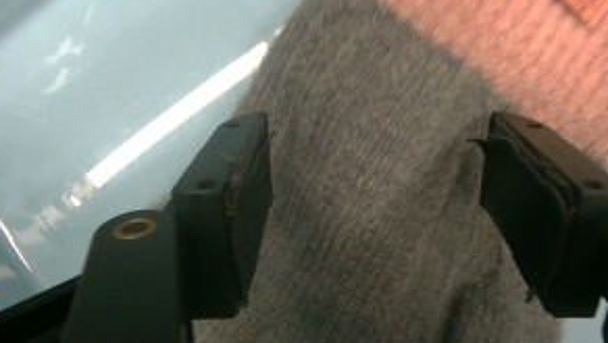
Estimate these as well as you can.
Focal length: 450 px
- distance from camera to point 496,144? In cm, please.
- ~9.5 cm.
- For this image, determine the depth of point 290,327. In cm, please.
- ~11.8 cm.
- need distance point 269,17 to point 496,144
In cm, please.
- ~7.9 cm.
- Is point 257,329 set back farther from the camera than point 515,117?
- Yes.
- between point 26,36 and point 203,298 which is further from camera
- Point 26,36.
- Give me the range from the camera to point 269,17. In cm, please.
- ~13.7 cm.
